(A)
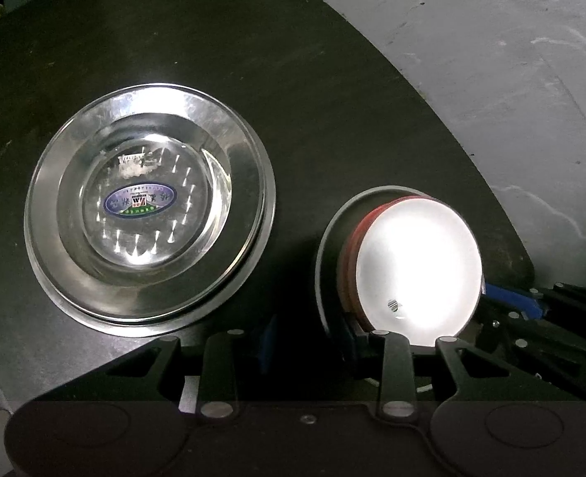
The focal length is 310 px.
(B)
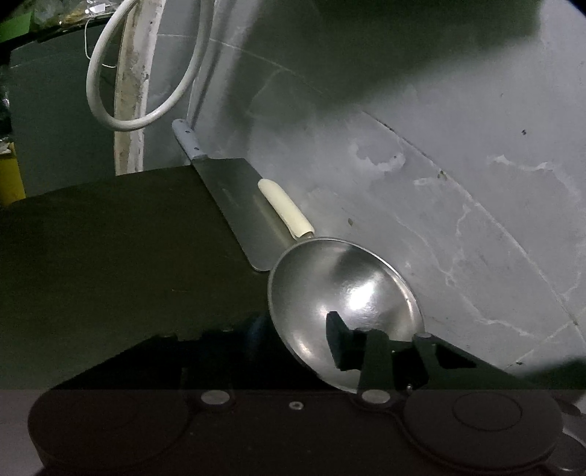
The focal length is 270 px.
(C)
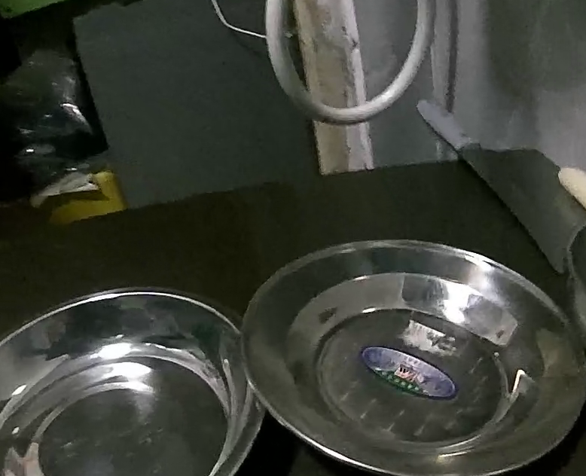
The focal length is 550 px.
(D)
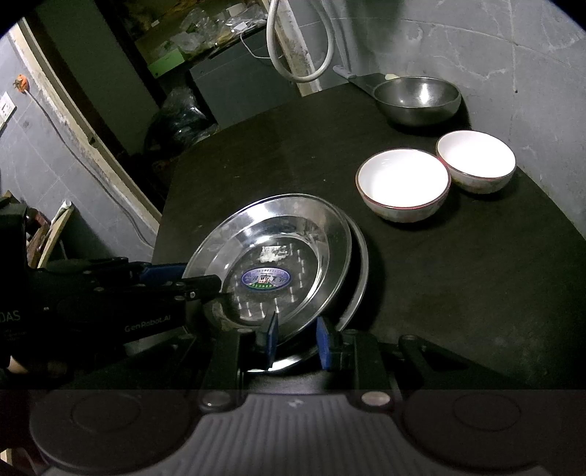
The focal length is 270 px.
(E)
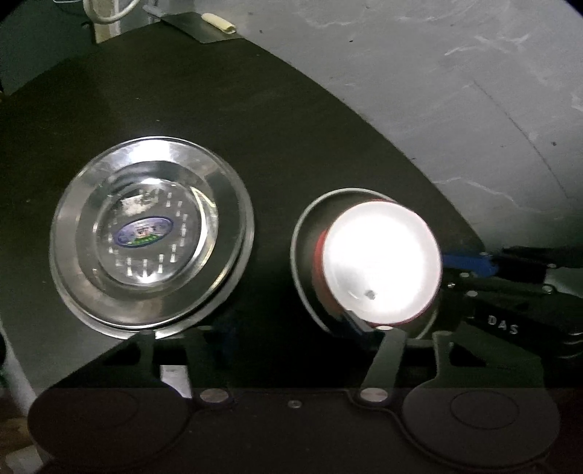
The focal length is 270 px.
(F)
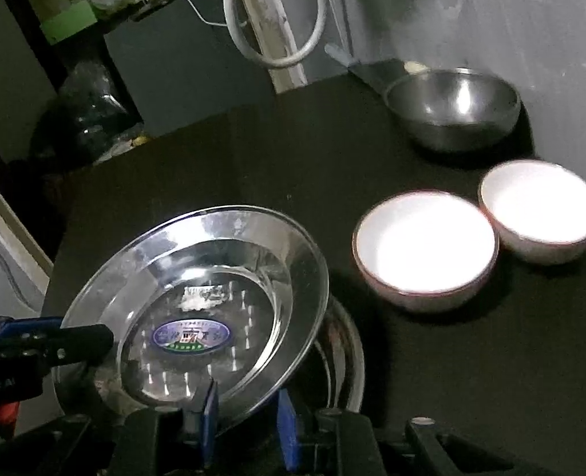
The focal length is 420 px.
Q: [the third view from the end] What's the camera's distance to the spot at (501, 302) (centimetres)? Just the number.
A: 16.0
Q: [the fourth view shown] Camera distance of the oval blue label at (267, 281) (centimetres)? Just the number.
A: 20.4
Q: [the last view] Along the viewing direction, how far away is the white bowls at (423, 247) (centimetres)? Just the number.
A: 25.3
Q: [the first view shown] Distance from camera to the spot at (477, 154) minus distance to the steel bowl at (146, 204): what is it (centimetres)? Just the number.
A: 11.1
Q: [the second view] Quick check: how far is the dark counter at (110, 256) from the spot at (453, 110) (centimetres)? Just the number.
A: 28.3
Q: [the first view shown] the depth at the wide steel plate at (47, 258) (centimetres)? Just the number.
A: 13.8
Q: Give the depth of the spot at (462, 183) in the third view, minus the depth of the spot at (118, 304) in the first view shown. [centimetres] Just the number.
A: 27.8
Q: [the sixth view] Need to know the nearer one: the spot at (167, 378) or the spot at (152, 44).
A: spot at (167, 378)
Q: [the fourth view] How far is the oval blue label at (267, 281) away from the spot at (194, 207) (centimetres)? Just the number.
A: 23.3
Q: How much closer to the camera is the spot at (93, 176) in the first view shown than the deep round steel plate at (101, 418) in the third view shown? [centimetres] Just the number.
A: 7.2
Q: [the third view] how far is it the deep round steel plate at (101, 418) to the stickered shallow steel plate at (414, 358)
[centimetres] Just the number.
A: 15.6
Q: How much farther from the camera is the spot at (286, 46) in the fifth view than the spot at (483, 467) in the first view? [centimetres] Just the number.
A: 29.9
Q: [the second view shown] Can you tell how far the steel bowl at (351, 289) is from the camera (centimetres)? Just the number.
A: 20.6
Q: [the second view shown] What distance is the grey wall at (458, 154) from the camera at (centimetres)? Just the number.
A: 15.6
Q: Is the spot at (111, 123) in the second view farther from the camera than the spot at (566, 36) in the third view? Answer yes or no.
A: No
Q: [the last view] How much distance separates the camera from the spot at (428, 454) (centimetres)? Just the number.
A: 7.0
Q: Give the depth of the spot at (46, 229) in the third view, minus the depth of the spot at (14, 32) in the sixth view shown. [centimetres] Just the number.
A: -96.1
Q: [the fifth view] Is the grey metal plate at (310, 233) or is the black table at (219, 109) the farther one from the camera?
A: black table
